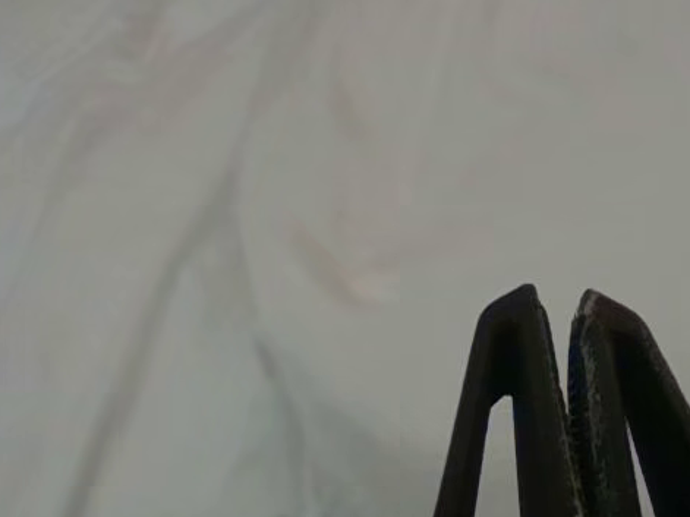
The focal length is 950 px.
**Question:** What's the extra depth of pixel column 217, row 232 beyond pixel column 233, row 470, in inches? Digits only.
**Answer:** 3.0

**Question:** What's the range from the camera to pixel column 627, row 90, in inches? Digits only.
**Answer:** 17.0

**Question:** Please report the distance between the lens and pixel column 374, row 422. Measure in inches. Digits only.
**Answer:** 14.5

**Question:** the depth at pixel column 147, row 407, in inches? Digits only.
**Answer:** 18.9

